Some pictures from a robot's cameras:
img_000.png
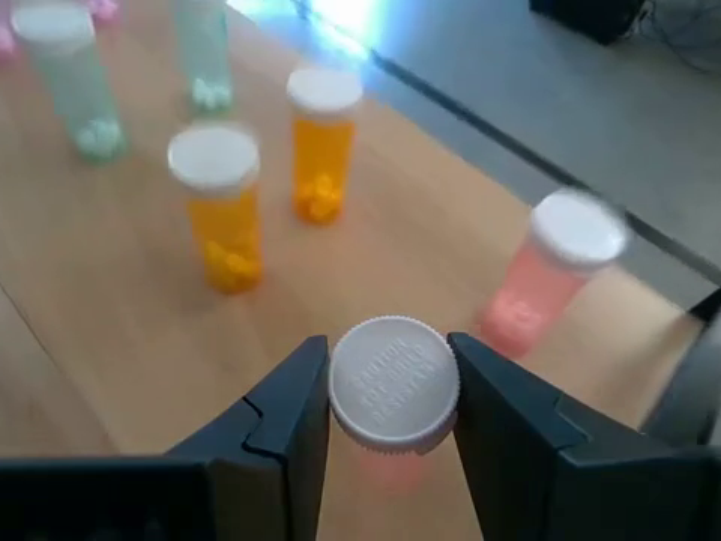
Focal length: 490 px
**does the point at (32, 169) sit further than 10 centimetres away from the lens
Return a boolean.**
true

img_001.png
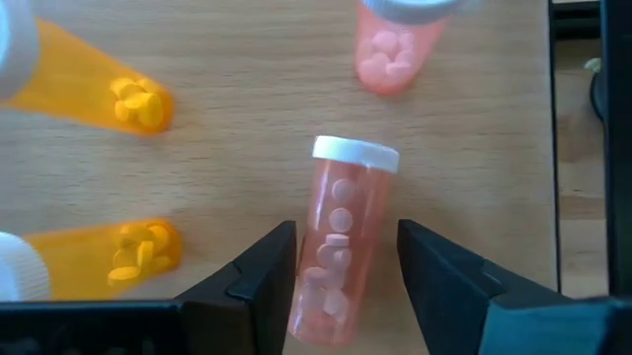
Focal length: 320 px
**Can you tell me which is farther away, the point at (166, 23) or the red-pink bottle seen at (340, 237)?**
the point at (166, 23)

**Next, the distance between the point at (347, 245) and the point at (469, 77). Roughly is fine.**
7 centimetres

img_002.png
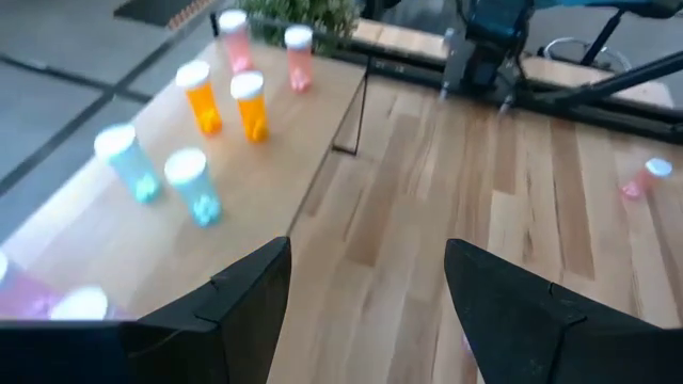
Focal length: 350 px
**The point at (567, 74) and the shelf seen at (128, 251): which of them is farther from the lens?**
the point at (567, 74)

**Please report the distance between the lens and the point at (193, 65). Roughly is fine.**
30 centimetres

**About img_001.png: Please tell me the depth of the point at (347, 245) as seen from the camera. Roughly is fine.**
10 centimetres

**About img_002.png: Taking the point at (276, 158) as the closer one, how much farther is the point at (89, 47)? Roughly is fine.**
176 centimetres

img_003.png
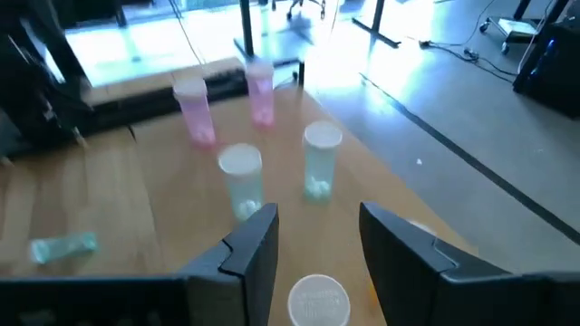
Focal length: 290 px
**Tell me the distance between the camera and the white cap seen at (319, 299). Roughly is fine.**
12 centimetres

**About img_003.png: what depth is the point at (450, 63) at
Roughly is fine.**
250 centimetres

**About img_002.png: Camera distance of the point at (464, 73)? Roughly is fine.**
62 centimetres

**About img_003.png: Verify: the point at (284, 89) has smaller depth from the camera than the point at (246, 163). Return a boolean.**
false

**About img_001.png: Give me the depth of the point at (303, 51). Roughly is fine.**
12 centimetres

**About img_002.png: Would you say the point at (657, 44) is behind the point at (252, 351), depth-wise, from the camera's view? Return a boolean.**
true

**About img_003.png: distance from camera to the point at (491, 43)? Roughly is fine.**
278 centimetres

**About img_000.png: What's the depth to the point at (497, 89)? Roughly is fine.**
199 centimetres

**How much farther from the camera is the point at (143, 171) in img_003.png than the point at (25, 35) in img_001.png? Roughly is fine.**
19 centimetres

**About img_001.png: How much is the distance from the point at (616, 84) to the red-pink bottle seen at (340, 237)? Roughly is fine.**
8 centimetres

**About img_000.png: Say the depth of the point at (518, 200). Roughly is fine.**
23 centimetres

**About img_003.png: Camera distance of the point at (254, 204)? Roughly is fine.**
21 centimetres

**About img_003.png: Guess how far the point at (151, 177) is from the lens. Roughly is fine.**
25 centimetres

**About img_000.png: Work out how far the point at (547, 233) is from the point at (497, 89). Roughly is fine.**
205 centimetres

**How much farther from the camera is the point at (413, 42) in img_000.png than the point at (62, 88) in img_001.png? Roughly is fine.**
204 centimetres

